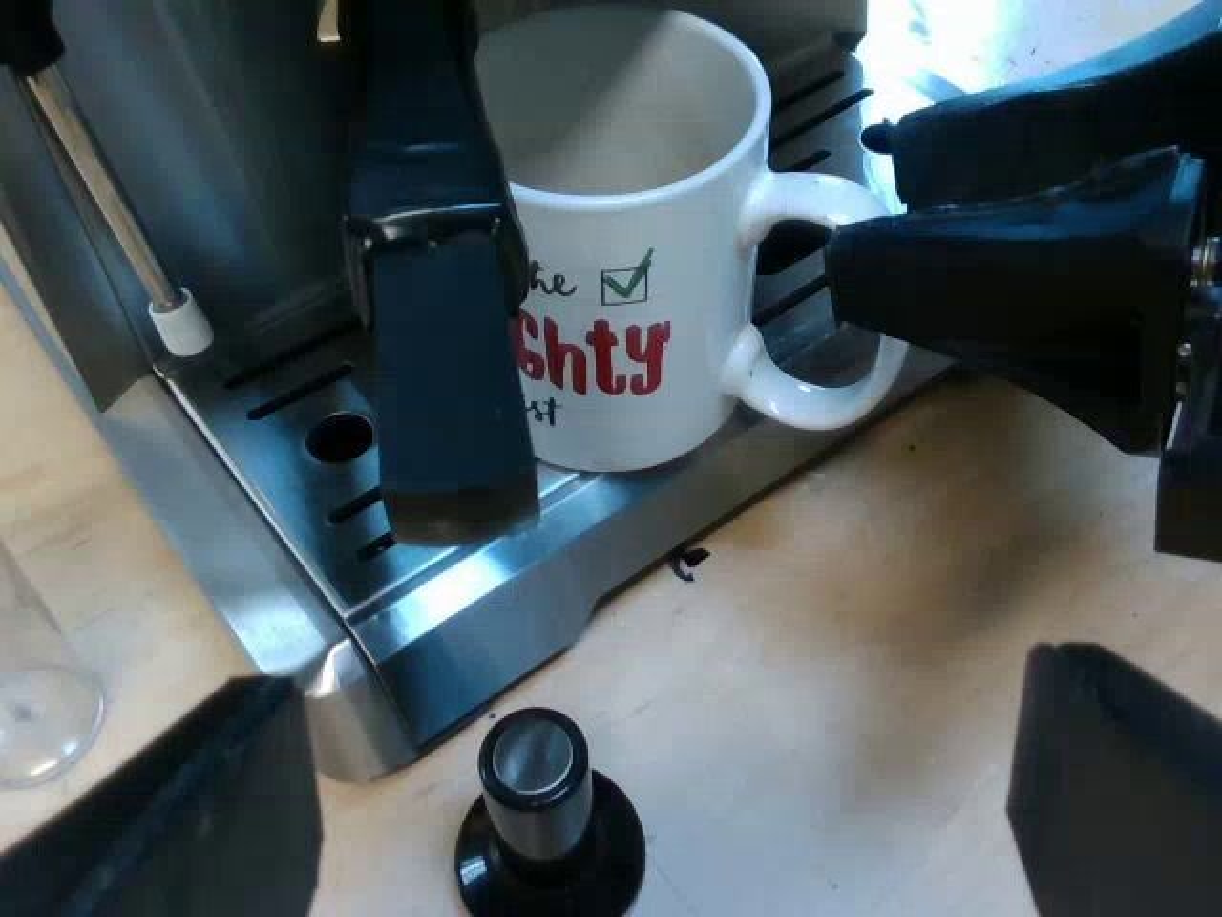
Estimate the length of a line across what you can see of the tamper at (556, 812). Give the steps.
Physical size ≈ 4.4 cm
Opposite edges: (468, 812), (634, 812)
Apparent size = 634 - 468 = 166 px
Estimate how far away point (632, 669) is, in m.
0.348
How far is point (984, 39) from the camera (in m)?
0.553
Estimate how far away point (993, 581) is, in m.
0.365
